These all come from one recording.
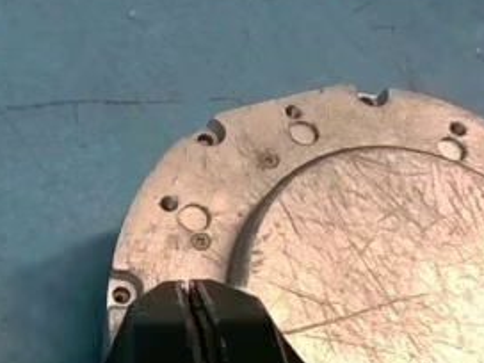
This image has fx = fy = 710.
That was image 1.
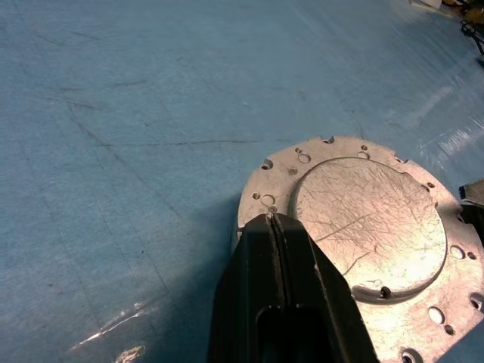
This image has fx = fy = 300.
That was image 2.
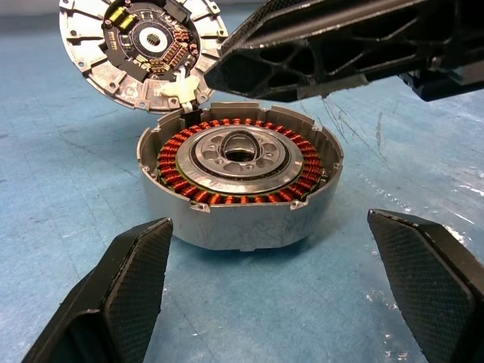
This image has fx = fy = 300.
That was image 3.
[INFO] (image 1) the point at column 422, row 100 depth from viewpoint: 0.15 metres
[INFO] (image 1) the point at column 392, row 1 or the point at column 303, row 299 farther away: the point at column 392, row 1
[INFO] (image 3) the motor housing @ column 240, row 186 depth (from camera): 0.12 metres
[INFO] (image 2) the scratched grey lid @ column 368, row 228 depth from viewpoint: 0.11 metres
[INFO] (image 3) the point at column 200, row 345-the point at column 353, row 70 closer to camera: the point at column 353, row 70
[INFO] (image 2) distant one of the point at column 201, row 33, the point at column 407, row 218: the point at column 201, row 33
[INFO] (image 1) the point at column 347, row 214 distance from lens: 0.12 metres
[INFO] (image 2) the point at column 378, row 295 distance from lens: 0.10 metres
